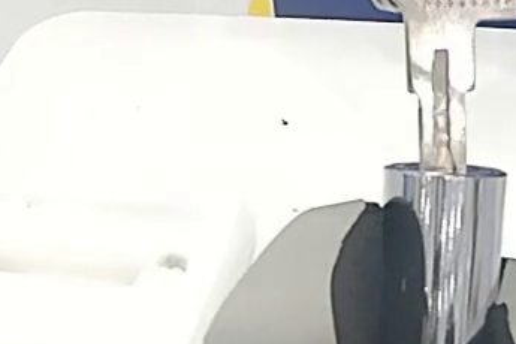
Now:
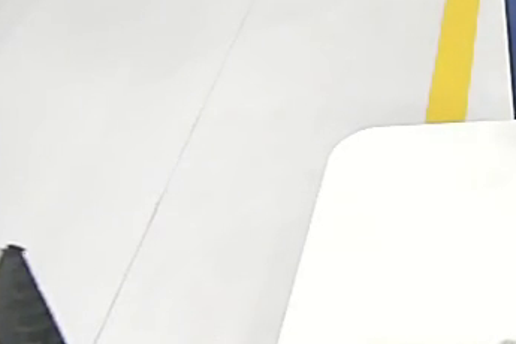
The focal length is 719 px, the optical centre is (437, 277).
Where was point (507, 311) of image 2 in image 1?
[180, 220]
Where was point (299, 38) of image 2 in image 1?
out of view
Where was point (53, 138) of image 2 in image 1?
out of view
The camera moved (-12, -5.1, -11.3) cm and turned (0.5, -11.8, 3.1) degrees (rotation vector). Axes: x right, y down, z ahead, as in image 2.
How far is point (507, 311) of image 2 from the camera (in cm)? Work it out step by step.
Match in image 1: (180, 220)
Lens distortion: small
With the camera's turn undone = (180, 220) rotated by (-0.5, 11.8, -3.1) degrees = (335, 238)
Shift in x = 335 - 507 = -172 px
Pixels from centre = 335 - 437 = -102 px
Depth = (focal length * move right - pixels from centre * move ahead) / shift = (719 * (-12) - (-102) * (-11.3)) / (-172) = (-8628 - 1152.6) / (-172) = -9780.6 / (-172) = 56.9 cm
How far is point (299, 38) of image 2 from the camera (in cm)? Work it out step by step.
Match in image 1: out of view, so can't triangulate
Depth by eye ~ 205.0 cm
